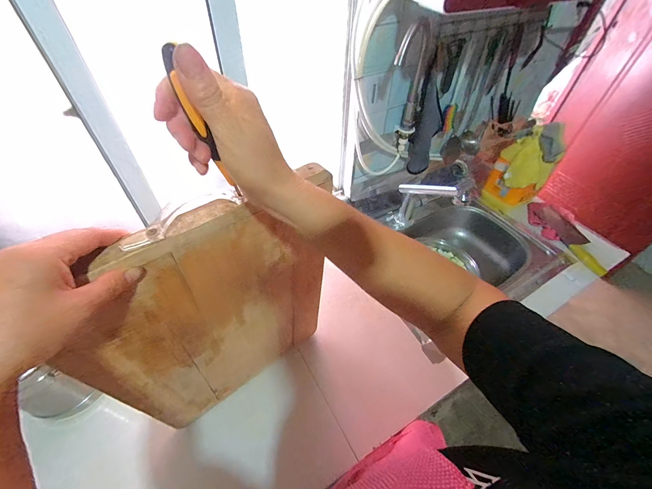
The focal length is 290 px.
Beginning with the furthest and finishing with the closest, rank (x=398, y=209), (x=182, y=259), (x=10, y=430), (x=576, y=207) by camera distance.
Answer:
1. (x=576, y=207)
2. (x=398, y=209)
3. (x=182, y=259)
4. (x=10, y=430)

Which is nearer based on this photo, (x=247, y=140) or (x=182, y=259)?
(x=247, y=140)

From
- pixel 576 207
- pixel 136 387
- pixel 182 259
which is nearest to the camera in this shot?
pixel 182 259

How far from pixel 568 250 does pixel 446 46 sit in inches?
29.87

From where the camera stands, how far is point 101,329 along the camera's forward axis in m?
0.27

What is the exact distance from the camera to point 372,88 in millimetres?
754

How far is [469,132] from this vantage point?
1.11 m

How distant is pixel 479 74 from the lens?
93.3cm

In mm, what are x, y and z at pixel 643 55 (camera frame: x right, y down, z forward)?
(1818, -1086, 1681)

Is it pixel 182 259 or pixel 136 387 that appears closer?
pixel 182 259

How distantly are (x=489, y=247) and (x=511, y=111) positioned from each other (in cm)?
52.7

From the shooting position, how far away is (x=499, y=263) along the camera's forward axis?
107.0 centimetres

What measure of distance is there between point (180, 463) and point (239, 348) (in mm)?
262

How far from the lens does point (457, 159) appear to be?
1182mm

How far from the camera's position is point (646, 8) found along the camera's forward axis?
5.518 feet

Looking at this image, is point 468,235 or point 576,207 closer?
point 468,235

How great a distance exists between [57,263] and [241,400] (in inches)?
21.53

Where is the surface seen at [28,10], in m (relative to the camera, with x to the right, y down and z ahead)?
(-0.390, -0.307, 0.384)

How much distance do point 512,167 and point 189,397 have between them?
1.17 m

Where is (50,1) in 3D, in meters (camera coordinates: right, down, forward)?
(-0.369, -0.325, 0.392)

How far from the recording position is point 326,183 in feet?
1.19

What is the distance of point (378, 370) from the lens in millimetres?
738

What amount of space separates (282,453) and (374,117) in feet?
2.76
